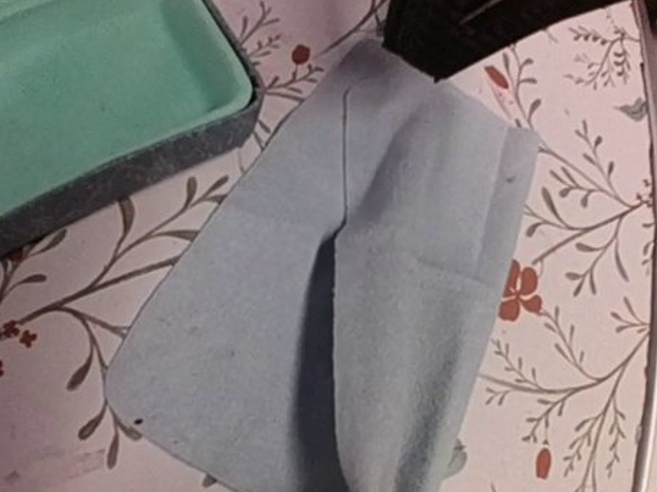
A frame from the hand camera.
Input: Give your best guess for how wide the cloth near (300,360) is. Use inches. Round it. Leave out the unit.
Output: 3
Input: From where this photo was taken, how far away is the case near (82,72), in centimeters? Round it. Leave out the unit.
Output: 11
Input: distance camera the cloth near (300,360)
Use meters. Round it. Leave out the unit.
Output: 0.11
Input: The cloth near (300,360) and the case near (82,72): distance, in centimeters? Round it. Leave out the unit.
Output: 10
